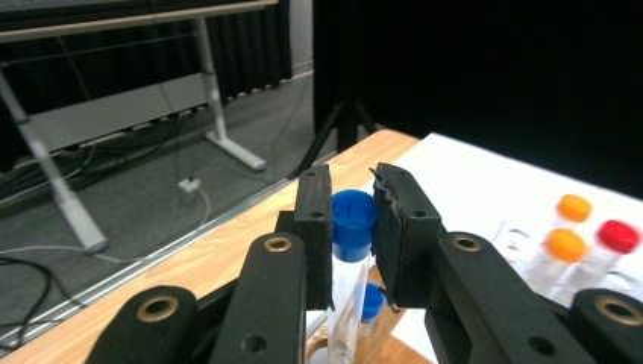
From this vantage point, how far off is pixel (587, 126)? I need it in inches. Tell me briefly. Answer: Estimated at 34 inches.
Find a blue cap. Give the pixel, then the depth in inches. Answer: (352, 219), 4 inches
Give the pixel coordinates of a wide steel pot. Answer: I can't spot any wide steel pot.
